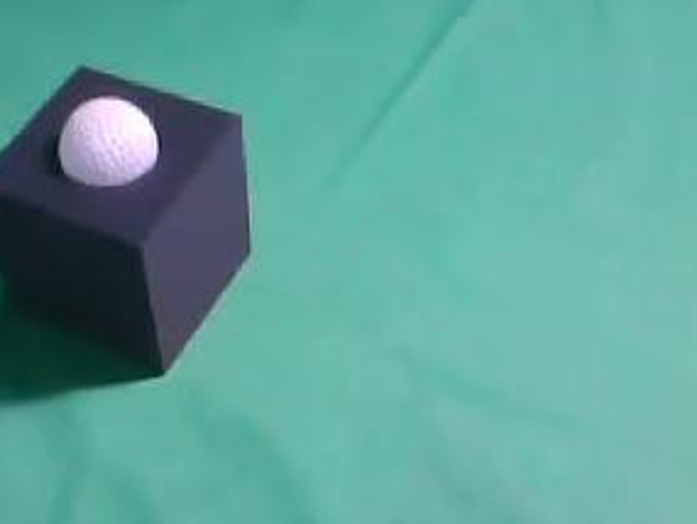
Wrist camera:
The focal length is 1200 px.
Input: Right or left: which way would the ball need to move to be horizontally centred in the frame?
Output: Right
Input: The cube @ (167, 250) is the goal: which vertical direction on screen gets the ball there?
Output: Down
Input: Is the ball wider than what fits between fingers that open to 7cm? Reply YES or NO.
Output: NO
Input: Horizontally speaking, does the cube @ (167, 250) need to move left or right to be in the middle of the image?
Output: Right
